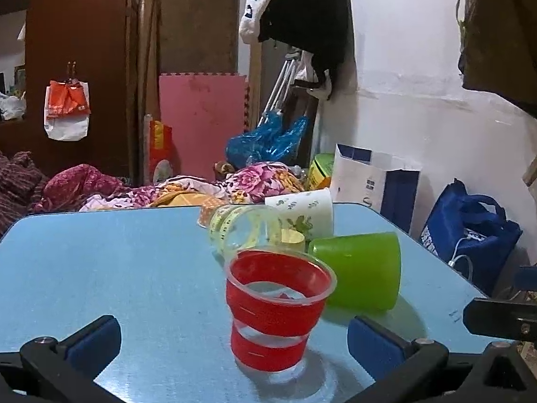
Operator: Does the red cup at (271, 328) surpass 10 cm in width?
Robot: No
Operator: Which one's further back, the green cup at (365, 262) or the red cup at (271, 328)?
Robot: The green cup is the more distant one.
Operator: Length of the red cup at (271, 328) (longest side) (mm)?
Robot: I'd guess 89 mm.
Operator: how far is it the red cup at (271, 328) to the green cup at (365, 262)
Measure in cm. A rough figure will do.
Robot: About 13 cm, straight-line.
